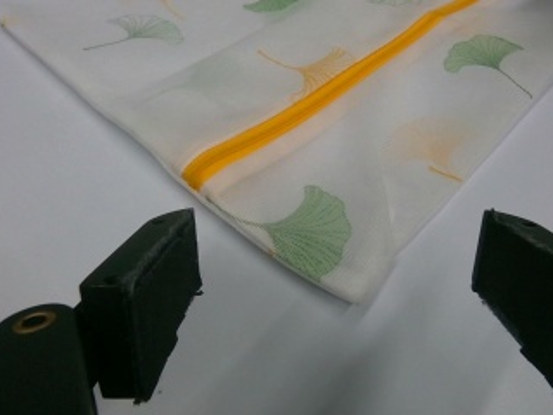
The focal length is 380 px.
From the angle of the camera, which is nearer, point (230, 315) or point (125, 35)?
point (230, 315)

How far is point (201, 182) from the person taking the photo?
0.172m

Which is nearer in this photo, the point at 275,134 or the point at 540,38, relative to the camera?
the point at 275,134

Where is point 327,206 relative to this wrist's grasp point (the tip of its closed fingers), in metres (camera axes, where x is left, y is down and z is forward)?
(-0.004, -0.008, 0.050)

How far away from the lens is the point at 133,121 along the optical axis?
0.645 feet

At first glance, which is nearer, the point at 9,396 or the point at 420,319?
the point at 9,396

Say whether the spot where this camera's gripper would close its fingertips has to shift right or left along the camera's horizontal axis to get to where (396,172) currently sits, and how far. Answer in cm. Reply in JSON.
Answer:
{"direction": "right", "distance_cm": 3.9}

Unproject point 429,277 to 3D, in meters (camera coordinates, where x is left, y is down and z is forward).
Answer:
(-0.060, 0.027, 0.142)

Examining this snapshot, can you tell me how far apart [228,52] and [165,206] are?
0.117 m

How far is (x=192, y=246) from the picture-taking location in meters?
0.096

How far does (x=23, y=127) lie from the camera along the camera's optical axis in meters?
0.197

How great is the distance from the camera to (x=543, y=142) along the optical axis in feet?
0.597

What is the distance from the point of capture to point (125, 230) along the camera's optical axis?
159 millimetres

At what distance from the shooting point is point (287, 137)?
187mm

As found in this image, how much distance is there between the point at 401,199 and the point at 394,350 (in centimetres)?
6.6

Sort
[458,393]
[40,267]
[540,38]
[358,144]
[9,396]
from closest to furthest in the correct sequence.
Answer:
1. [9,396]
2. [458,393]
3. [40,267]
4. [358,144]
5. [540,38]

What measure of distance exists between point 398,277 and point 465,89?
0.427 ft

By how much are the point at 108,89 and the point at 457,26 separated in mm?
225

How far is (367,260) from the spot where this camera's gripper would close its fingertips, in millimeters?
41

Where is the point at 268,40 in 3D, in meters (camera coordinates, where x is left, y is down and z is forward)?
(0.005, -0.106, 0.239)

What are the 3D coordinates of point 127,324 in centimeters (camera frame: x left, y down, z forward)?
(2.6, 2.0, 6.7)

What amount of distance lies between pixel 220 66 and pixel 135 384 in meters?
0.192

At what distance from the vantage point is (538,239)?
0.074 m

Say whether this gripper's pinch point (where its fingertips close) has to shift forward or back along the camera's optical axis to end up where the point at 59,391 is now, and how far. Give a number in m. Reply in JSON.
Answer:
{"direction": "back", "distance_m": 0.063}

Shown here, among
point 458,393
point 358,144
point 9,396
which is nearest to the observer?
point 9,396

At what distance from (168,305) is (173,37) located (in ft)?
0.691

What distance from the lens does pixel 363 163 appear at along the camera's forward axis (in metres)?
0.176
